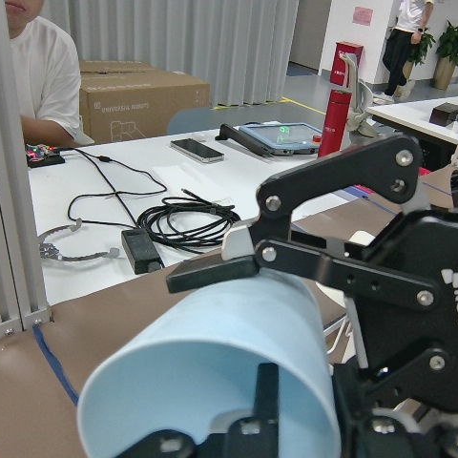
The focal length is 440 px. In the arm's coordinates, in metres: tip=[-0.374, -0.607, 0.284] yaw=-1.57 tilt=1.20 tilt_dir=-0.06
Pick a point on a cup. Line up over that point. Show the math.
Cup: at (184, 374)
Spot straight below the gripper: (313, 389)
Error right in the image ≈ -0.049 m
Error up in the image ≈ 0.012 m
Image right, in the arm's axes = (cos(yaw), sin(yaw)) = (cos(-1.57), sin(-1.57)) = (0.001, -1.000)
Image up, in the arm's axes = (-sin(yaw), cos(yaw)) = (1.000, 0.001)
Move = error right × image right + error up × image up = -0.049 × (0.001, -1.000) + 0.012 × (1.000, 0.001) = (0.012, 0.049) m
Target = tip + move = (-0.374, -0.607) + (0.012, 0.049) = (-0.362, -0.558) m
Distance to move = √(0.012² + 0.049²) = 0.050 m
Lined up before the move (within 0.02 m)? 0.050 ≥ 0.02, so no
